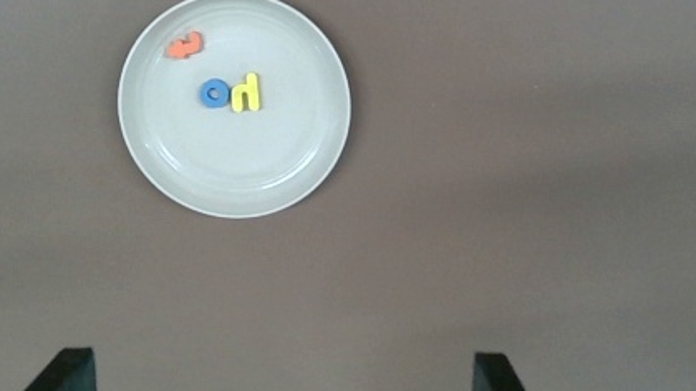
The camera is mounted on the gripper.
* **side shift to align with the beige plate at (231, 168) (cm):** left 7.7
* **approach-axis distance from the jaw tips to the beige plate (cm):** 42.1
